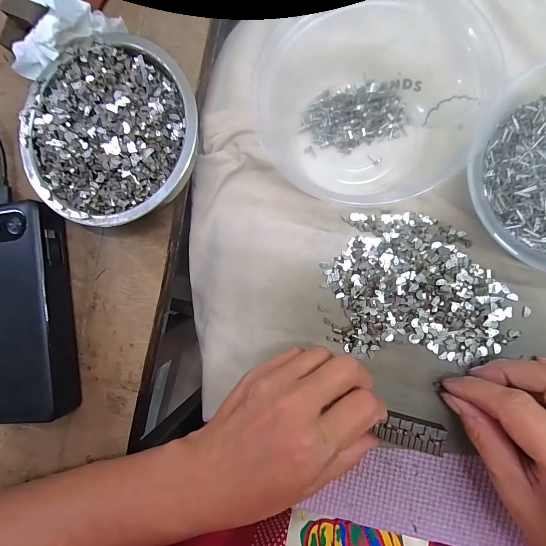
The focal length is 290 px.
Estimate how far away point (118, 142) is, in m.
0.185
